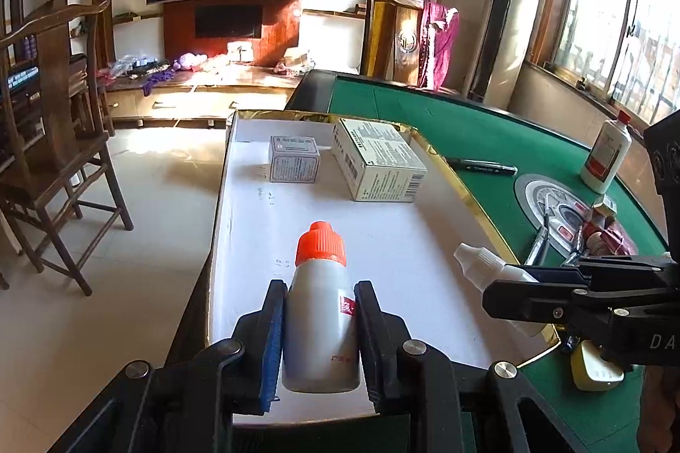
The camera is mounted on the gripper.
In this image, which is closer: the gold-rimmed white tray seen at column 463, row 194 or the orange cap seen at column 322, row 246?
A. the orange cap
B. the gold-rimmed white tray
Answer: A
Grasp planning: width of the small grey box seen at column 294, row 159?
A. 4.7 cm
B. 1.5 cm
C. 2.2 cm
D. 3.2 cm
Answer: A
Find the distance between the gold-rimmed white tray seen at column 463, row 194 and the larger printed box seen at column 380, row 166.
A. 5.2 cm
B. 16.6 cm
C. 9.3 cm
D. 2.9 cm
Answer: C
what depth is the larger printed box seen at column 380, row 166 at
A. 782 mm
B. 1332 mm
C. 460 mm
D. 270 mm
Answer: D
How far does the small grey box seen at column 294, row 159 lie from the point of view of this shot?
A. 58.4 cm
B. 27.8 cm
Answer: B
